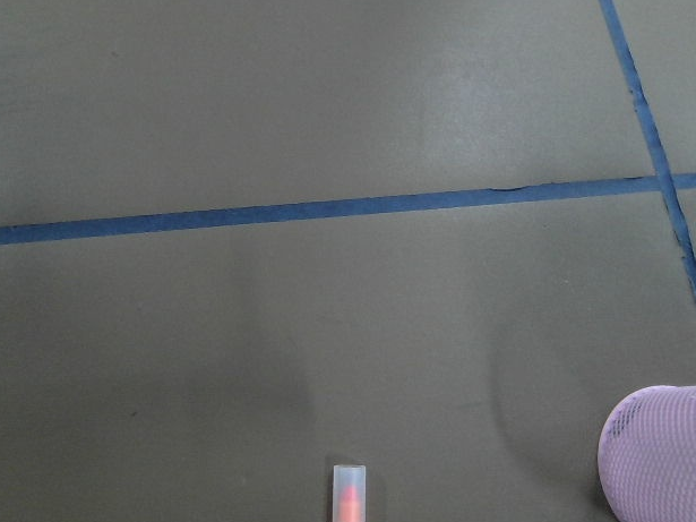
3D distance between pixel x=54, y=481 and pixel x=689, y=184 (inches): 15
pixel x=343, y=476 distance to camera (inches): 10
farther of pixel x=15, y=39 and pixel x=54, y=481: pixel x=15, y=39
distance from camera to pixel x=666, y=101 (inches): 13
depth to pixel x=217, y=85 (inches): 12
